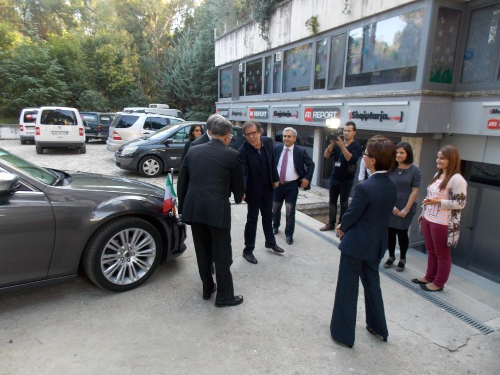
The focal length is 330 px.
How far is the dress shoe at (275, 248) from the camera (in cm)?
461.7
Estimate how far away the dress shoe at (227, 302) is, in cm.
318.0
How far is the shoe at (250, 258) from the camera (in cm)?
429.7
